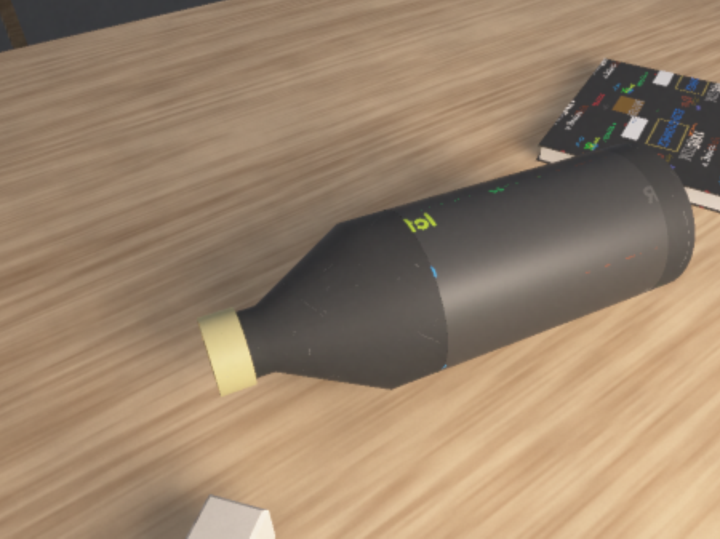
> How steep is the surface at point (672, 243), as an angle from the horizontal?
70°
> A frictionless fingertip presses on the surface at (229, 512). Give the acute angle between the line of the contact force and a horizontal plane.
89°
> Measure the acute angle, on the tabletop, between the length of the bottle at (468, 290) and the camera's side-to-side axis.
23°
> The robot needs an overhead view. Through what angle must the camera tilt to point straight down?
48°
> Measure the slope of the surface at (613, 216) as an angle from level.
39°
